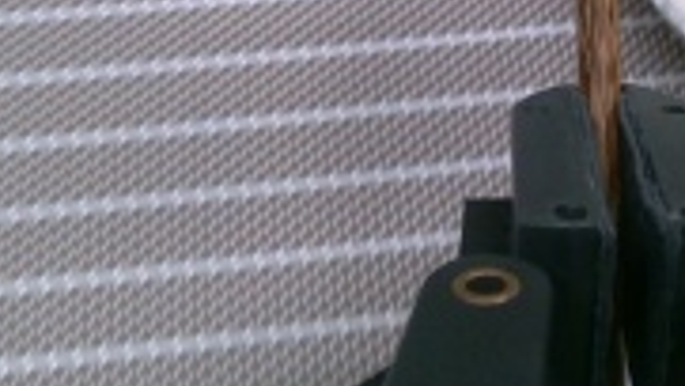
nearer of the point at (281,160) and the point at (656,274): The point at (656,274).
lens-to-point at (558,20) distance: 0.154 m.
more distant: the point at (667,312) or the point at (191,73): The point at (191,73).
